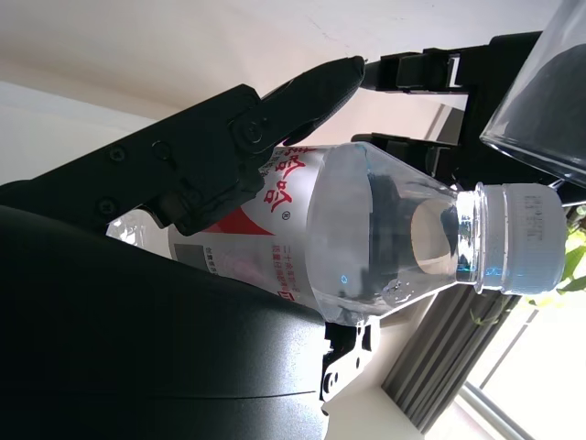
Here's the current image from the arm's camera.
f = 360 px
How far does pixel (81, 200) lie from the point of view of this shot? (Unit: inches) 2.8
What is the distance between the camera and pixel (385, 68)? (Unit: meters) 0.266
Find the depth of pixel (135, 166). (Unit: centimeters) 7.7
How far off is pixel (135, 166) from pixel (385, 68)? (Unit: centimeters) 23.6
